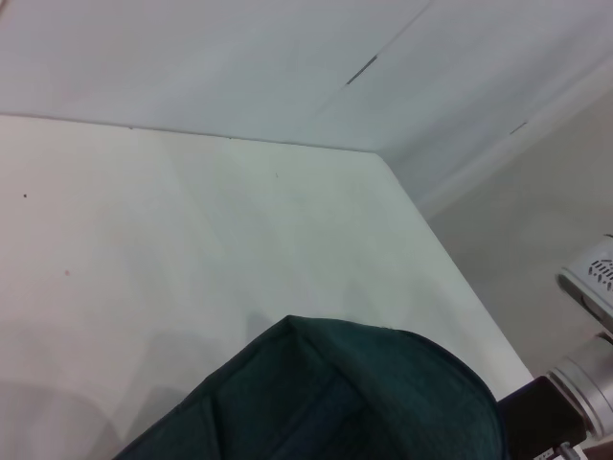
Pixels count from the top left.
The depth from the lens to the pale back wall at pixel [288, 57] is 52.2 cm.
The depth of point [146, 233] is 44.2 cm.
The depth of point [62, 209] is 39.8 cm.
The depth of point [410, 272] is 74.8 cm.
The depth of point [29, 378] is 31.5 cm.
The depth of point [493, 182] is 149.5 cm.
